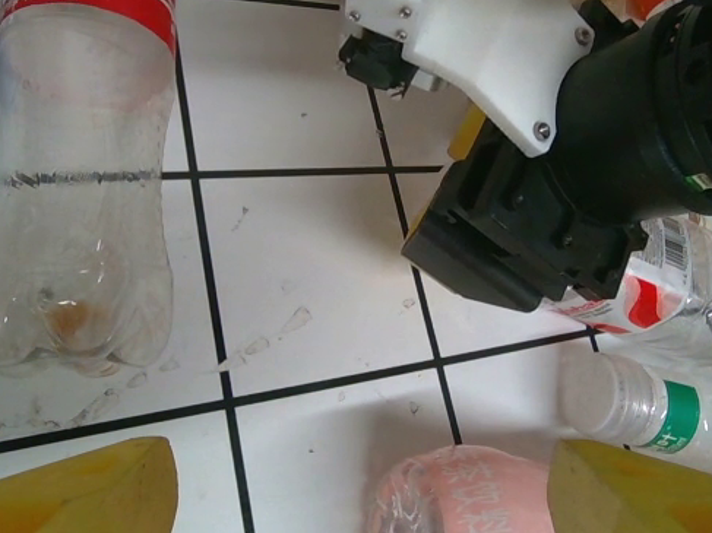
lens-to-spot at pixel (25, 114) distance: 19.0 cm.
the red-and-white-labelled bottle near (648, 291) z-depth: 26.2 cm.
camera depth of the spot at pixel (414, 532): 19.9 cm.
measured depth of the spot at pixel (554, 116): 17.5 cm.
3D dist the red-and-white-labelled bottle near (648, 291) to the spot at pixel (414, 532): 15.2 cm.
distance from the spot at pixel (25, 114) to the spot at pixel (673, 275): 27.3 cm.
